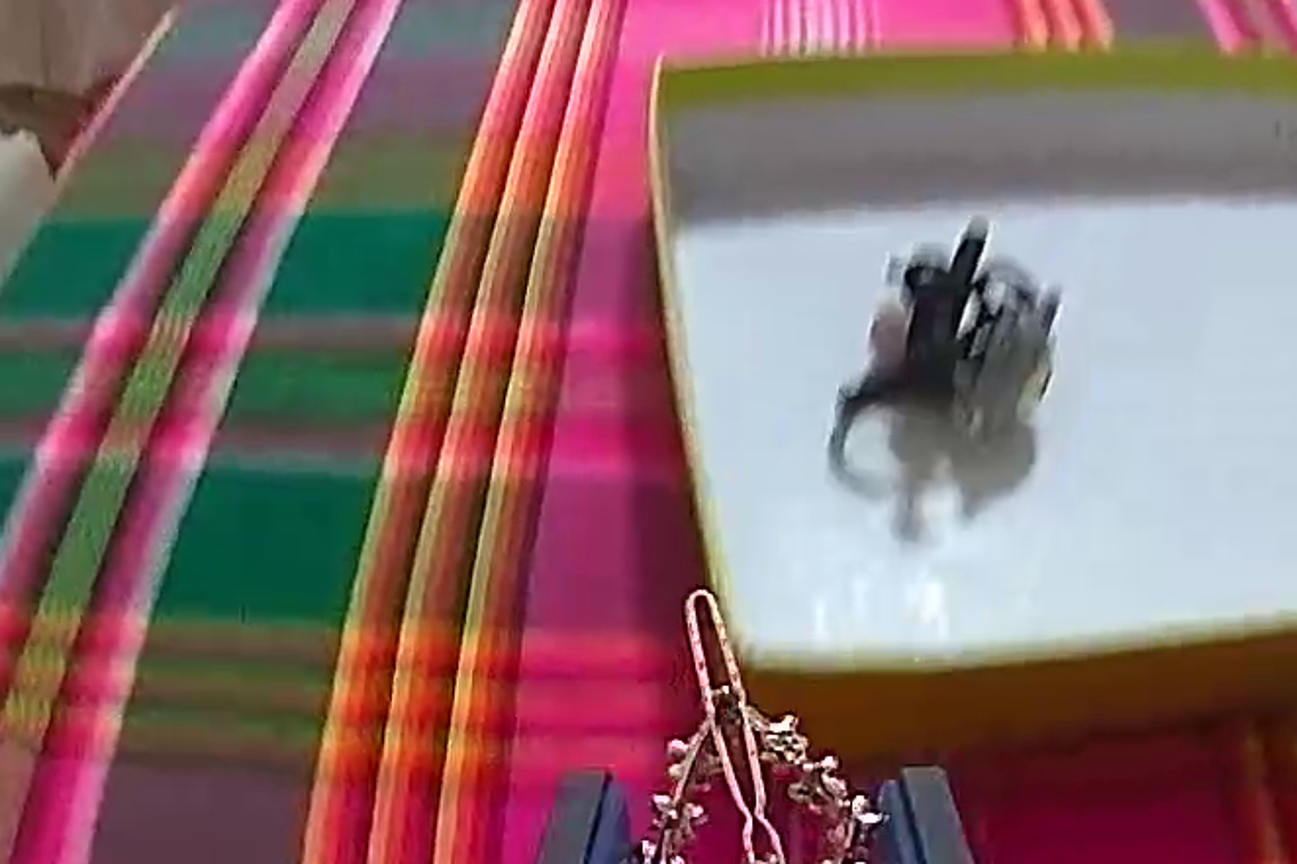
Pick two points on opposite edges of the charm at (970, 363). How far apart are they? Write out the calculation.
Physical size ≈ 3.2 cm
Opposite edges: (875, 323), (1041, 393)
Size in pixels = sqrt((1041 - 875)^2 + (393 - 323)^2) = 180 px
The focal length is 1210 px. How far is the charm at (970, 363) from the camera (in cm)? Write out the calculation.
Distance = focal length * physical size / size in pixels = 1210 * 3.2 / 180 = 21.5 cm
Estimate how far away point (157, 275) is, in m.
0.248
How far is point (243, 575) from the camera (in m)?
0.198
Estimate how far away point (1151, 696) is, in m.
0.174
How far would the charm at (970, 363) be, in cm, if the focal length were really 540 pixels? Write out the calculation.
Distance = focal length * physical size / size in pixels = 540 * 3.2 / 180 = 9.6 cm
